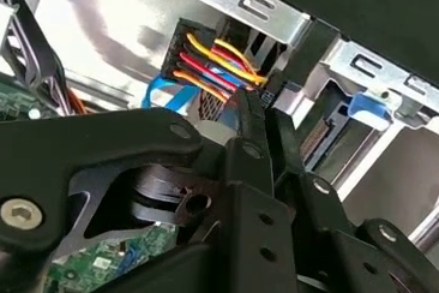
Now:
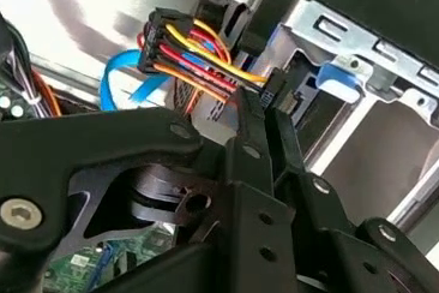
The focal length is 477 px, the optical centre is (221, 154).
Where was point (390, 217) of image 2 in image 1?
[411, 233]
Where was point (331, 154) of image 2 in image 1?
[358, 175]
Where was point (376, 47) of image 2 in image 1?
[407, 82]
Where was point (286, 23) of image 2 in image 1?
[324, 61]
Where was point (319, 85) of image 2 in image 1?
[351, 114]
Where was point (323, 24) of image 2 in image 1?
[359, 62]
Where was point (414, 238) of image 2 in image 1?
[434, 254]
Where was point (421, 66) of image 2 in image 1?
out of view
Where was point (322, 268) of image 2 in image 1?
on the gripper
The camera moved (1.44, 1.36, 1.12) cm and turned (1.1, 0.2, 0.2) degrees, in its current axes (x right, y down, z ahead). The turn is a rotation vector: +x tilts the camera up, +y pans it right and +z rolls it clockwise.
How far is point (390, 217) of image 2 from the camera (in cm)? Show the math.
Match in image 1: (411, 233)
Lens distortion: small
Corrected for the turn = (411, 233) rotated by (-1.1, -0.2, -0.2) degrees = (410, 242)
Shift in y = 242 − 217 = 25 px
Pixels from centre = 242 − 154 = 88 px
Depth = (focal length × move down − pixels from centre × move ahead) ÷ shift = (477 × 1.36 − 88 × 1.12) ÷ 25 = (648.72 − 98.56) ÷ 25 = 550.16 ÷ 25 = 22.0 cm
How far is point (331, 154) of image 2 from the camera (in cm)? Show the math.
Match in image 1: (358, 175)
Lens distortion: small
Corrected for the turn = (358, 175) rotated by (-1.1, -0.2, -0.2) degrees = (356, 184)
Shift in y = 184 − 154 = 30 px
Pixels from centre = 184 − 154 = 30 px
Depth = (focal length × move down − pixels from centre × move ahead) ÷ shift = (477 × 1.36 − 30 × 1.12) ÷ 30 = (648.72 − 33.6) ÷ 30 = 615.12 ÷ 30 = 20.5 cm
